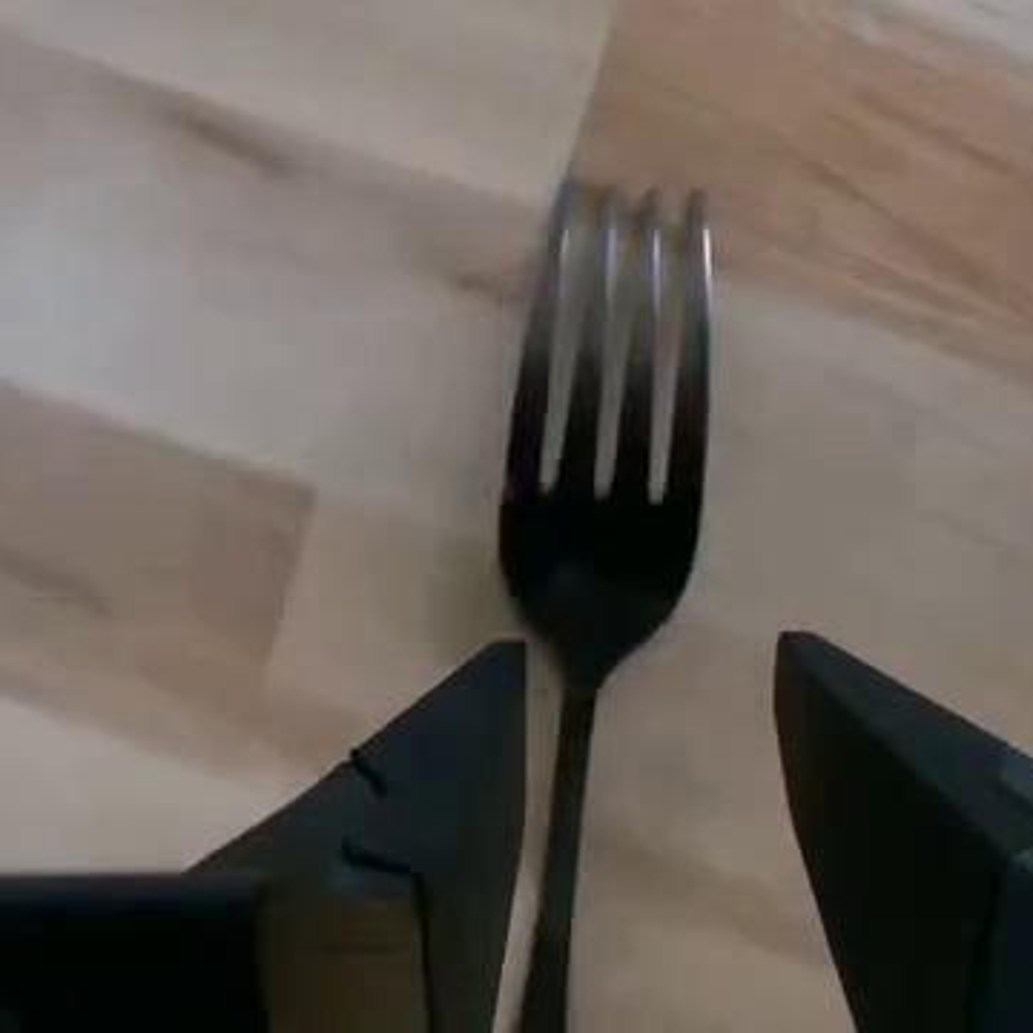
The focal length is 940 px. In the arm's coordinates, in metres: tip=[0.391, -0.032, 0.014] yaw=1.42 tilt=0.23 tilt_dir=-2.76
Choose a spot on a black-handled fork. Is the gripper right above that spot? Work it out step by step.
Black-handled fork: pixel (601, 506)
Spot straight below the gripper: (657, 647)
Error right in the picture ~ -0.007 m
Error up in the picture ~ 0.018 m
Picture right, in the arm's axes = (cos(yaw), sin(yaw)) = (cos(1.42), sin(1.42)) = (0.150, 0.989)
Picture up, in the arm's axes = (-sin(yaw), cos(yaw)) = (-0.989, 0.150)
Move = error right * picture right + error up * picture up = -0.007 * (0.150, 0.989) + 0.018 * (-0.989, 0.150) = (-0.019, -0.004) m
Goal = tip + move = (0.391, -0.032) + (-0.019, -0.004) = (0.372, -0.036) m
Length of the move = sqrt((-0.019)**2 + (-0.004)**2) = 0.019 m
Lined up (within 0.02 m)? 0.019 < 0.02, so yes
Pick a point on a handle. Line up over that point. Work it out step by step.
Handle: pixel (543, 991)
Spot straight below the gripper: (657, 647)
Error right in the picture ~ -0.016 m
Error up in the picture ~ -0.056 m
Picture right, in the arm's axes = (cos(yaw), sin(yaw)) = (cos(1.42), sin(1.42)) = (0.150, 0.989)
Picture up, in the arm's axes = (-sin(yaw), cos(yaw)) = (-0.989, 0.150)
Move = error right * picture right + error up * picture up = -0.016 * (0.150, 0.989) + (-0.056) * (-0.989, 0.150) = (0.053, -0.024) m
Goal = tip + move = (0.391, -0.032) + (0.053, -0.024) = (0.444, -0.056) m
Length of the move = sqrt(0.053**2 + (-0.024)**2) = 0.058 m
Lined up before the move (within 0.02 m)? 0.058 >= 0.02, so no
